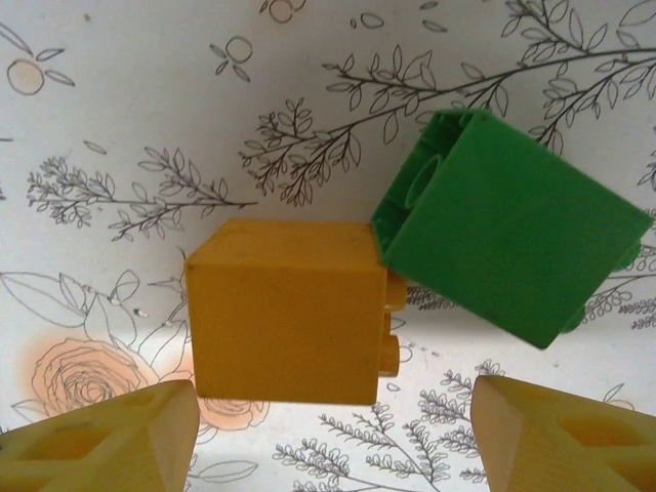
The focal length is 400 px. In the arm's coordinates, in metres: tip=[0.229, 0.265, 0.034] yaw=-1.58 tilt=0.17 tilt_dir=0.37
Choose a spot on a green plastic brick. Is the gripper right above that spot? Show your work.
Green plastic brick: at (513, 241)
Going straight down, the gripper lands at: (339, 348)
Gap right in the image ≈ 0.033 m
Gap up in the image ≈ 0.040 m
Image right, in the arm's axes = (cos(yaw), sin(yaw)) = (cos(-1.58), sin(-1.58)) = (-0.009, -1.000)
Image up, in the arm's axes = (-sin(yaw), cos(yaw)) = (1.000, -0.009)
Move = gap right × image right + gap up × image up = 0.033 × (-0.009, -1.000) + 0.040 × (1.000, -0.009) = (0.040, -0.033) m
Target = tip + move = (0.229, 0.265) + (0.040, -0.033) = (0.269, 0.232) m
Distance to move = √(0.040² + (-0.033)²) = 0.052 m
Lined up (within 0.02 m)? 0.052 ≥ 0.02, so no
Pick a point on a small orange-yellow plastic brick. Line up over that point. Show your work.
Small orange-yellow plastic brick: at (287, 323)
Going straight down, the gripper lands at: (339, 348)
Gap right in the image ≈ -0.008 m
Gap up in the image ≈ 0.025 m
Image right, in the arm's axes = (cos(yaw), sin(yaw)) = (cos(-1.58), sin(-1.58)) = (-0.009, -1.000)
Image up, in the arm's axes = (-sin(yaw), cos(yaw)) = (1.000, -0.009)
Move = gap right × image right + gap up × image up = -0.008 × (-0.009, -1.000) + 0.025 × (1.000, -0.009) = (0.025, 0.008) m
Target = tip + move = (0.229, 0.265) + (0.025, 0.008) = (0.254, 0.273) m
Distance to move = √(0.025² + 0.008²) = 0.026 m
Lined up before moving (within 0.02 m)? 0.026 ≥ 0.02, so no
